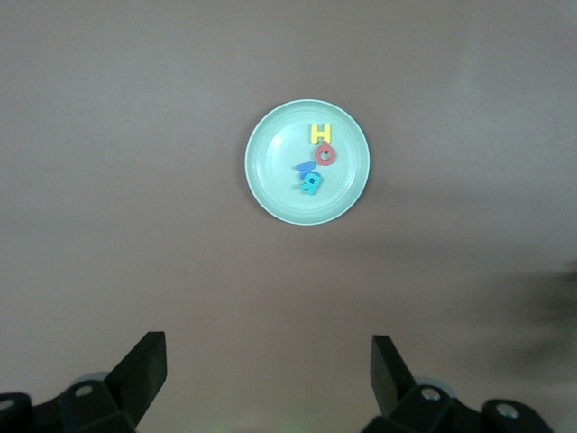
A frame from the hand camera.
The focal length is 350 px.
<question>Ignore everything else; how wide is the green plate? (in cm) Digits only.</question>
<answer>20.1</answer>
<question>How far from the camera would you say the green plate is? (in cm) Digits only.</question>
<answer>58.3</answer>
